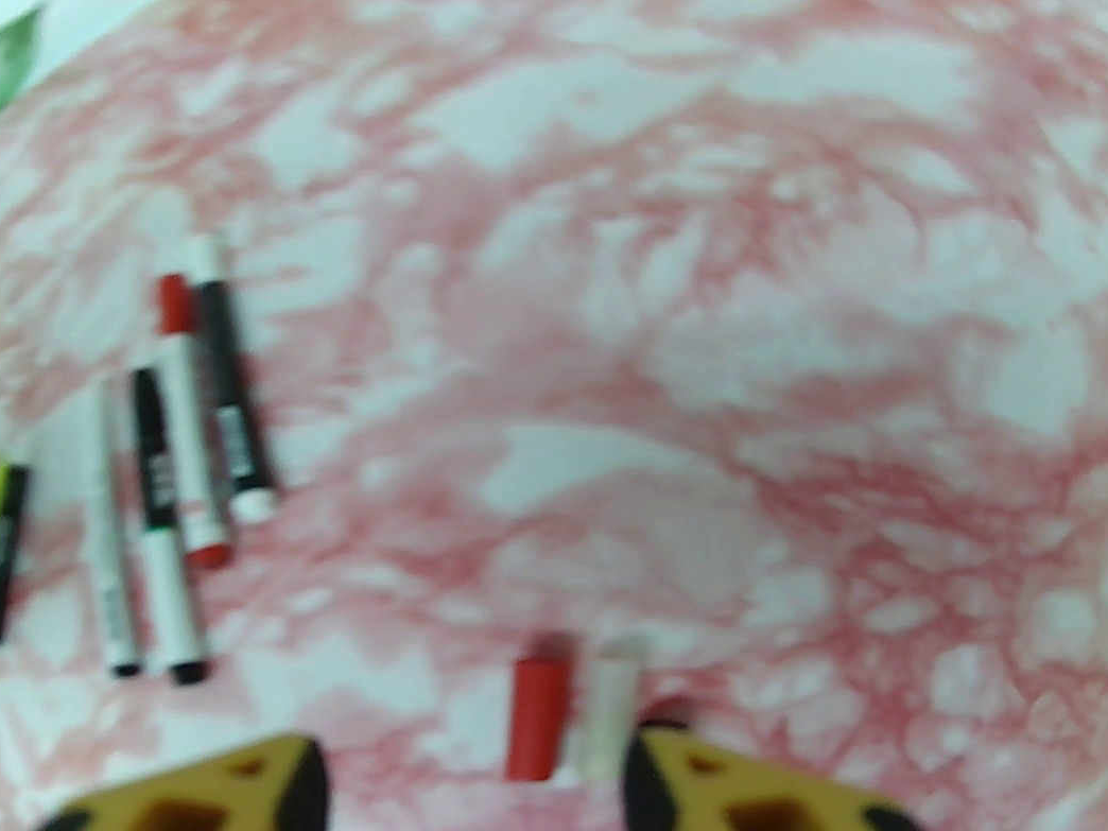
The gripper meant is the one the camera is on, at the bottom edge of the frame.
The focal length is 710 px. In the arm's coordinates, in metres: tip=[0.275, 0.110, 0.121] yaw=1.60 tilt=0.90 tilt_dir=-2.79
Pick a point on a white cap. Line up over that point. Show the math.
White cap: pixel (613, 703)
Going straight down, the gripper lands at: (635, 721)
Error right in the picture ≈ -0.006 m
Error up in the picture ≈ 0.006 m
Picture right, in the arm's axes = (cos(yaw), sin(yaw)) = (cos(1.60), sin(1.60)) = (-0.029, 1.000)
Picture up, in the arm's axes = (-sin(yaw), cos(yaw)) = (-1.000, -0.029)
Move = error right × picture right + error up × picture up = -0.006 × (-0.029, 1.000) + 0.006 × (-1.000, -0.029) = (-0.006, -0.006) m
Goal = tip + move = (0.275, 0.110) + (-0.006, -0.006) = (0.269, 0.104) m
Length of the move = √((-0.006)² + (-0.006)²) = 0.008 m
Lined up before moving (within 0.02 m)? 0.008 < 0.02, so yes
